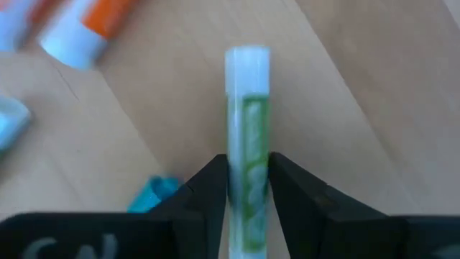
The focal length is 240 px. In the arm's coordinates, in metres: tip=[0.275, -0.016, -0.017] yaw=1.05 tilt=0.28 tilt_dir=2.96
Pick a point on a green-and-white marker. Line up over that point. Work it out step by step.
Green-and-white marker: at (247, 144)
Where the gripper would land: (251, 169)
Error right in the image ≈ -0.002 m
Error up in the image ≈ 0.015 m
Image right, in the arm's axes = (cos(yaw), sin(yaw)) = (cos(1.05), sin(1.05)) = (0.498, 0.867)
Image up, in the arm's axes = (-sin(yaw), cos(yaw)) = (-0.867, 0.498)
Move = error right * image right + error up * image up = -0.002 * (0.498, 0.867) + 0.015 * (-0.867, 0.498) = (-0.014, 0.006) m
Target = tip + move = (0.275, -0.016) + (-0.014, 0.006) = (0.261, -0.010) m
Length of the move = sqrt((-0.014)^2 + 0.006^2) = 0.015 m
Lined up already (within 0.02 m)? 0.015 < 0.02, so yes
